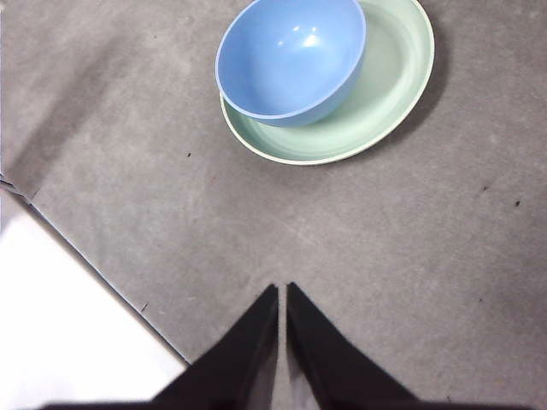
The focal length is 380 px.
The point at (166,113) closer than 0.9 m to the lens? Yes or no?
yes

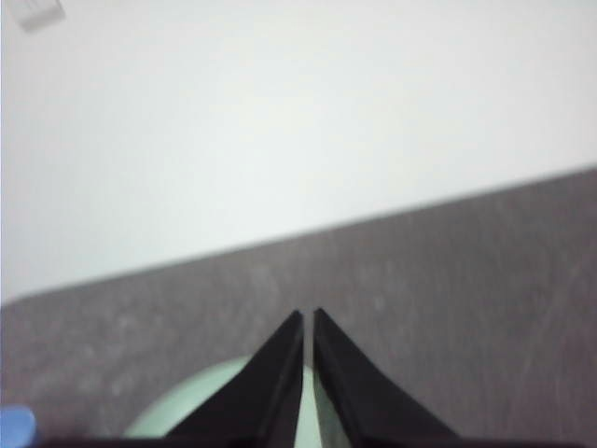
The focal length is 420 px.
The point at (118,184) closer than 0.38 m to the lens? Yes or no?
no

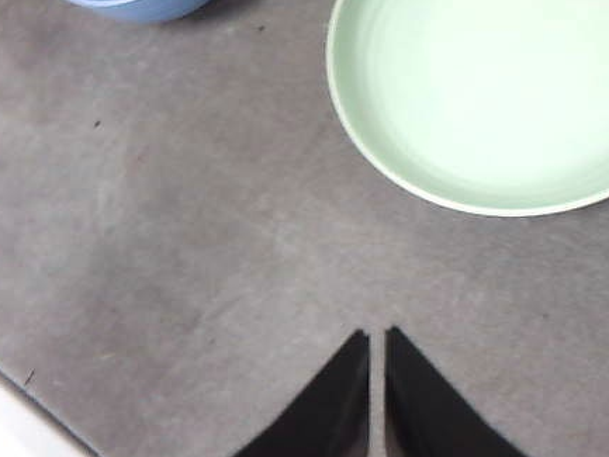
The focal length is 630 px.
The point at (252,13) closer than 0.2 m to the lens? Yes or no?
no

